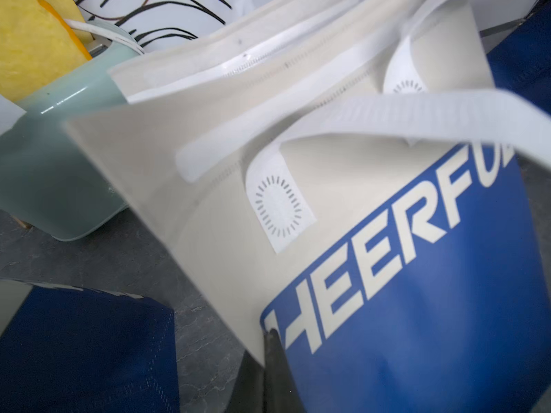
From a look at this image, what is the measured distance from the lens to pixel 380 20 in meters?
0.096

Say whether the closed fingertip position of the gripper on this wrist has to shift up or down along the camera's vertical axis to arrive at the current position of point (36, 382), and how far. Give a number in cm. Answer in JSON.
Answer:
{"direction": "down", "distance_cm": 2.5}

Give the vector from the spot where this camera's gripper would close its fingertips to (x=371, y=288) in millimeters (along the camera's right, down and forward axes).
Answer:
(50, -16, 15)

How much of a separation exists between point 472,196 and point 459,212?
0.034ft

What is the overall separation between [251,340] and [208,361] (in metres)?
0.218

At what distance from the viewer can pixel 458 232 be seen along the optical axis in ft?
0.406

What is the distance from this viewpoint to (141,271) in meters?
0.296

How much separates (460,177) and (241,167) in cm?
11.0

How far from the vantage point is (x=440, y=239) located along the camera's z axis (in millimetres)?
121

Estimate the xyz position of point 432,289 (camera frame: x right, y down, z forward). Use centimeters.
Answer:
(8.0, 4.0, 12.3)

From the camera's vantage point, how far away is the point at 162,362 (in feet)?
0.707

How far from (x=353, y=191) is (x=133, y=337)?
0.198 metres

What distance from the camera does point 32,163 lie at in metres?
0.214

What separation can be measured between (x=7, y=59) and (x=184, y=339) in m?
0.304

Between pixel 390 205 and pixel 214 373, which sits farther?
pixel 214 373

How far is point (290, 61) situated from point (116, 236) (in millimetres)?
341

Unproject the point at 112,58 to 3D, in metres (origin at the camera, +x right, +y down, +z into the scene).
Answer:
(-0.170, -0.144, 0.230)

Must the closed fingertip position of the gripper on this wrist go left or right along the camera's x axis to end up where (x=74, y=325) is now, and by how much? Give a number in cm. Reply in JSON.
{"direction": "left", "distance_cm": 11.0}

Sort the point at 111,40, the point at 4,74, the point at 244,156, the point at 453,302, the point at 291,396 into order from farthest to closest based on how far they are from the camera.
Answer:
1. the point at 111,40
2. the point at 4,74
3. the point at 453,302
4. the point at 244,156
5. the point at 291,396

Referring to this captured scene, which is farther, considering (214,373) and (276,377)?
(214,373)

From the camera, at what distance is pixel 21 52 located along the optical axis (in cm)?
19.2

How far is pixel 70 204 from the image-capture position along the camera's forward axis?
260mm

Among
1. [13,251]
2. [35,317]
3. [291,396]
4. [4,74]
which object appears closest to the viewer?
[291,396]

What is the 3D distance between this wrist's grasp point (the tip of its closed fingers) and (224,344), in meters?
0.198

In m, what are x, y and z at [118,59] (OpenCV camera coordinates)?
(-0.164, -0.144, 0.233)

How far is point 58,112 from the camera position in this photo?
0.693 ft
